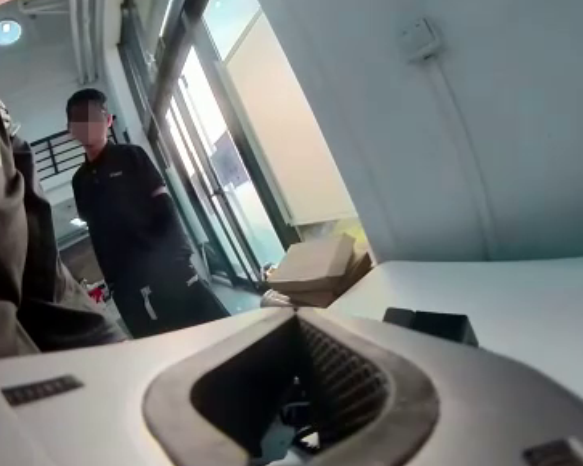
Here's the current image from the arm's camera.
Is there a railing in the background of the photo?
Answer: Yes, a dark railing with horizontal bars is visible behind the standing person.
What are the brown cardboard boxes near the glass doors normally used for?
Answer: They are normally used for packing, storing or shipping things.
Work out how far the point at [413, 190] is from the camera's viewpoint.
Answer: About 59.9 centimeters from the camera.
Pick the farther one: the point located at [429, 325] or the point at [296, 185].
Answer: That's the point at [296, 185].
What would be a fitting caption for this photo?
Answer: A tilted view from a gripper camera shows a person in dark clothes standing indoors by tall glass doors.
